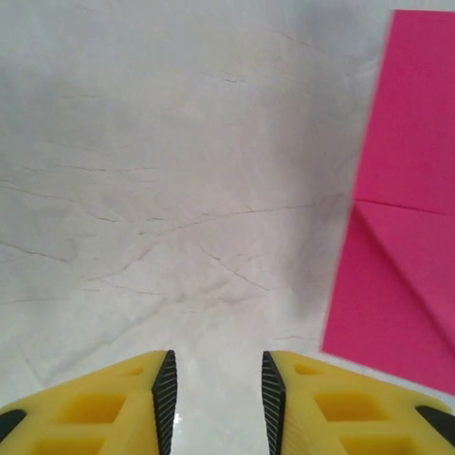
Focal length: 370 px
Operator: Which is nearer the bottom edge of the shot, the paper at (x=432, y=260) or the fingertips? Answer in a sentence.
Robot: The fingertips are nearer the bottom of the shot than the paper at (x=432, y=260).
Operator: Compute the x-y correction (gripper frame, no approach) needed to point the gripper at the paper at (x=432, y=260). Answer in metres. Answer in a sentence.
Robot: It's 0.111 m to the right and 0.026 m down.
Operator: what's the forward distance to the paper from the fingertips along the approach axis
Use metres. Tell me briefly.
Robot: 0.096 m more.
